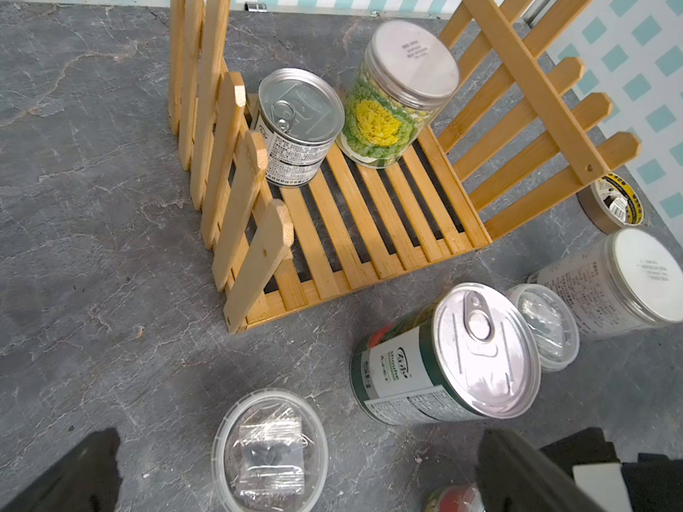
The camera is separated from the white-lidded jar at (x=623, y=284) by 13 in.
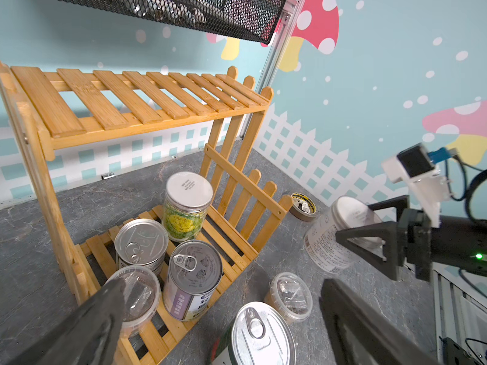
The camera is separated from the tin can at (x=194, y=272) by 11 in.
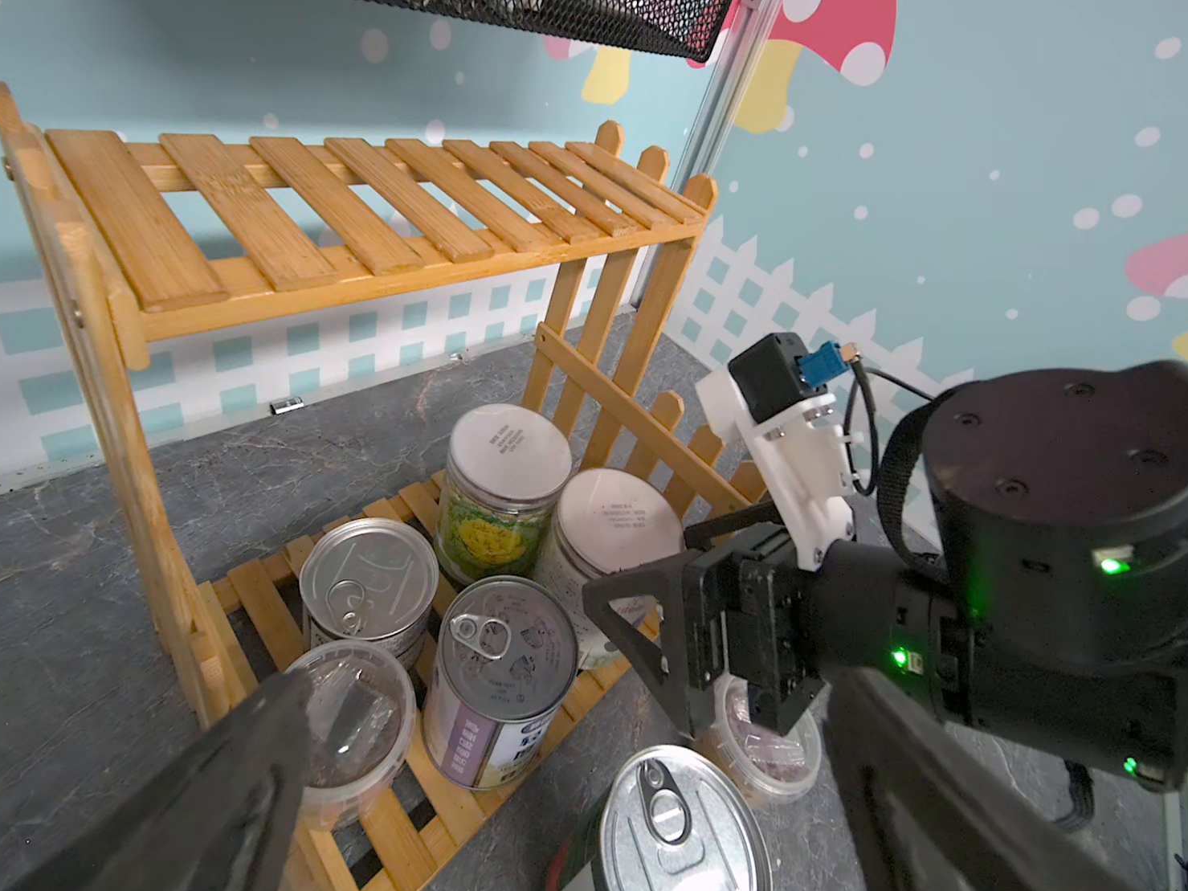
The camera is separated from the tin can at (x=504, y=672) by 11 in.
